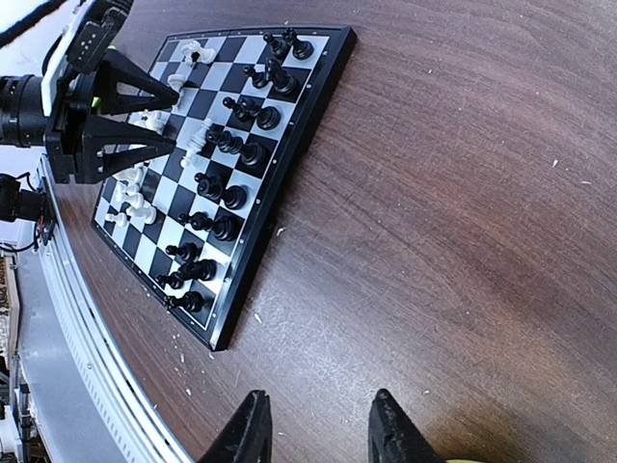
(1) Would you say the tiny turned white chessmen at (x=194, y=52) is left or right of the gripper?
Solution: left
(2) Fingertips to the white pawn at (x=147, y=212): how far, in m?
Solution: 0.265
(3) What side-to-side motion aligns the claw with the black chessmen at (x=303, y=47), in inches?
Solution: left 0.4
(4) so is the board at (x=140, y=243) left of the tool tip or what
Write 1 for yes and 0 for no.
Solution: 1
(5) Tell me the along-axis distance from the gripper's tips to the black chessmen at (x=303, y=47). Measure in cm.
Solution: 20.5
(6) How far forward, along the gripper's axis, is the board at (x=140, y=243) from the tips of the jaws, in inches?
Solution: 8.2
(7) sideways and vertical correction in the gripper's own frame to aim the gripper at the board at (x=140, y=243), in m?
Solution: left 0.179 and down 0.048
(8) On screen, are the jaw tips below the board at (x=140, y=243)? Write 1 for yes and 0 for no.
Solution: 1
